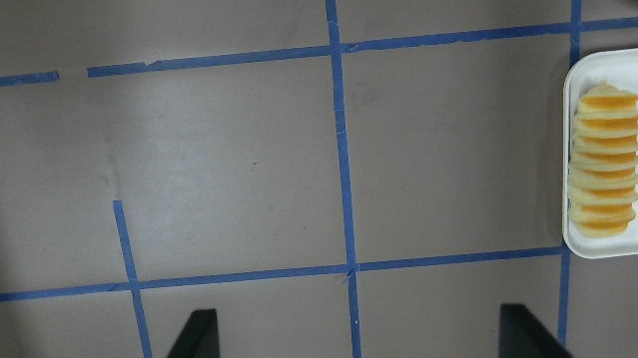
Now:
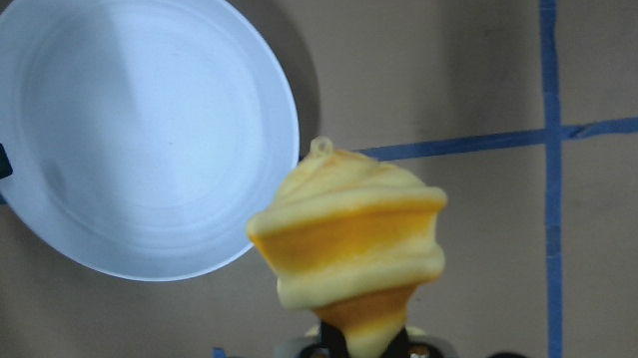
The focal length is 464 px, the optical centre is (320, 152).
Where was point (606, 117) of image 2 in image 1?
[367, 38]
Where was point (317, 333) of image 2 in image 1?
on the gripper
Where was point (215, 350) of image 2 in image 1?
[113, 202]
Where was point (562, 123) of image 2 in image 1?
[340, 41]
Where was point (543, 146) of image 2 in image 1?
[329, 56]
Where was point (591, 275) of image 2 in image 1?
[366, 147]
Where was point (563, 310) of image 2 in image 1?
[350, 172]
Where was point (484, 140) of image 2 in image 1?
[292, 51]
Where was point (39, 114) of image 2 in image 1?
out of view
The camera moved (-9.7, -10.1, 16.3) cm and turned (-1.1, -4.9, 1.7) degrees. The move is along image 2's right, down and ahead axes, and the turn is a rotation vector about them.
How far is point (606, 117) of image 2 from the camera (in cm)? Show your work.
Match in image 1: (367, 38)
Lens distortion: small
With the camera's turn undone = (367, 38) rotated by (1.1, 4.9, -1.7) degrees = (404, 25)
Parallax in x = 404 - 606 = -202 px
Pixels from centre = 404 - 320 = 84 px
Depth = (focal length * move right - pixels from centre * move ahead) / parallax = (464 * (-9.7) - 84 * 16.3) / (-202) = (-4500.8 - 1369.2) / (-202) = -5870 / (-202) = 29.1 cm
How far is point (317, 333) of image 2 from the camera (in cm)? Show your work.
Match in image 1: it moves with the camera, so can't triangulate
Depth: about 12.7 cm
